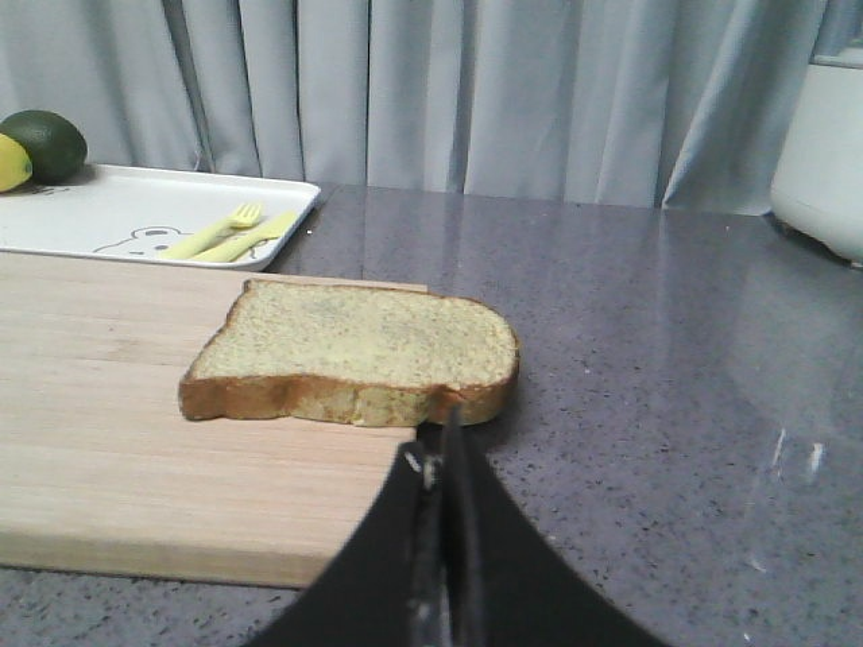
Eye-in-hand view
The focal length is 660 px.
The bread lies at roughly 0.295 meters from the camera.
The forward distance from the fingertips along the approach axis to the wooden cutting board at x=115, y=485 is 0.095 meters.
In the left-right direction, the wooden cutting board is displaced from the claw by 0.111 meters left.
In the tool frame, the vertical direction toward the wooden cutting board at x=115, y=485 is down.
